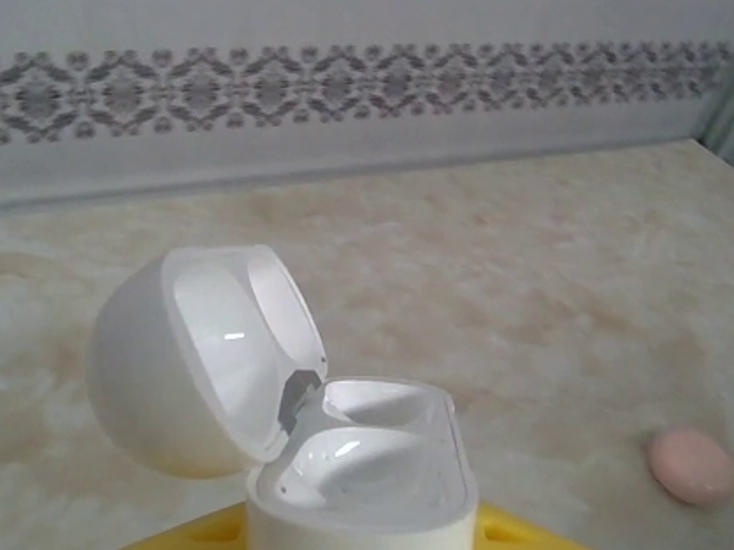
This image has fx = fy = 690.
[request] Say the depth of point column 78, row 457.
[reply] About 36 centimetres.
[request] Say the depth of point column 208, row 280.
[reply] About 8 centimetres.
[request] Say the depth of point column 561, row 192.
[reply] About 67 centimetres.
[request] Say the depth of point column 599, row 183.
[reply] About 70 centimetres.
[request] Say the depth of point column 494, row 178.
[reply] About 67 centimetres.
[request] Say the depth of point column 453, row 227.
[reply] About 59 centimetres.
